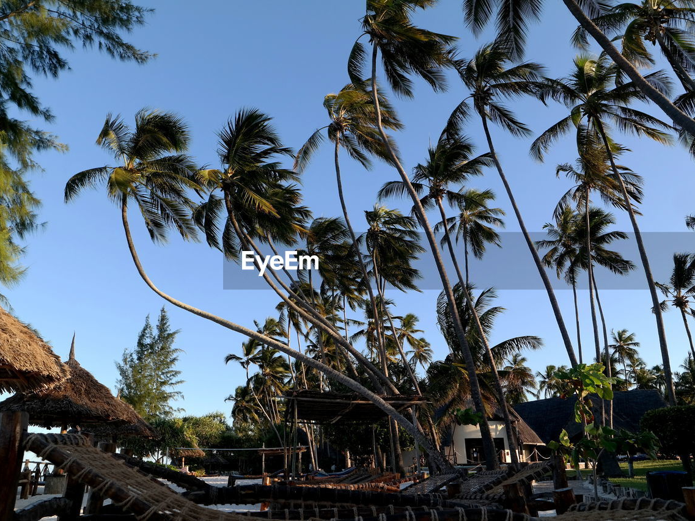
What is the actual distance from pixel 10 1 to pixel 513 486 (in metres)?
11.7

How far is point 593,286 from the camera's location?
59.1ft

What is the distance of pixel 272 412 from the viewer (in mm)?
32064

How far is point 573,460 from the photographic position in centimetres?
562

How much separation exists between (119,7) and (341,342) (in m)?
8.64

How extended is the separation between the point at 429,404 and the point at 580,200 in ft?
32.4

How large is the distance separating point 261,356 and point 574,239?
739 inches

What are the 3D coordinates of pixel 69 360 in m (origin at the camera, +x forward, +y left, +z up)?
(13.52, 7.39, -2.66)

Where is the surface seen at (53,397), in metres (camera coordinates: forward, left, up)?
(11.55, 6.67, -3.12)

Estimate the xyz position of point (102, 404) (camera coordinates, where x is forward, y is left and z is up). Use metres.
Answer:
(12.70, 6.11, -3.58)

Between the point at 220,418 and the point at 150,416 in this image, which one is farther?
the point at 220,418

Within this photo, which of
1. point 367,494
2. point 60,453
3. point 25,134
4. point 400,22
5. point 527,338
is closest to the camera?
point 60,453

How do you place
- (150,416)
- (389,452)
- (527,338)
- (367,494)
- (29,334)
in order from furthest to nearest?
(150,416) > (389,452) > (527,338) > (29,334) > (367,494)

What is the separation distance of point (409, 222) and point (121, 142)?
1152cm

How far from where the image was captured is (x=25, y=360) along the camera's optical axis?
733cm

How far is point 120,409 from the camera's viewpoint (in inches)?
521

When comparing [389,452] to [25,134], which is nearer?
[25,134]

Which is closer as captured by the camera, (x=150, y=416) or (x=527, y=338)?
(x=527, y=338)

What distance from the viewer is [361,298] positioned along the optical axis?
25.5 metres

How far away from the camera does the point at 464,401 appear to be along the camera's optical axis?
20.6 metres

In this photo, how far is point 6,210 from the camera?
360 inches

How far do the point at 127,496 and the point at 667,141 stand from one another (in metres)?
15.8

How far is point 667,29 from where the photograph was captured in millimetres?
9969
